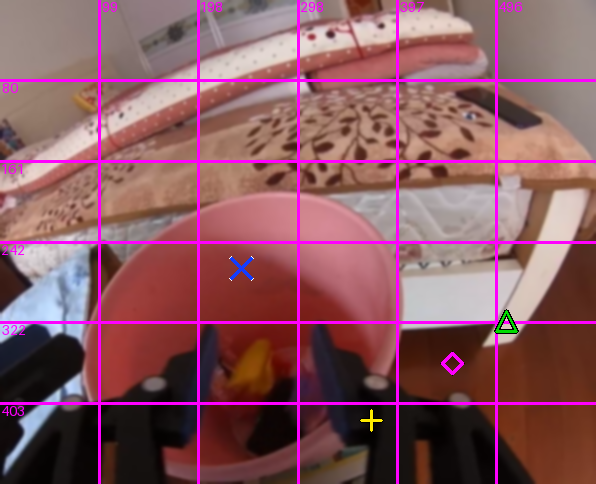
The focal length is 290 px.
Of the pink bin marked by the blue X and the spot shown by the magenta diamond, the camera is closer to the pink bin marked by the blue X.
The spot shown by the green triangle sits 0.475 m from the camera.
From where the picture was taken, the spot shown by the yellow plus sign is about 0.065 m away.
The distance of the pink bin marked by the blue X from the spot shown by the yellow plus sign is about 0.233 m.
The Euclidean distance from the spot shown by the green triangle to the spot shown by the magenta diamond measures 0.161 m.
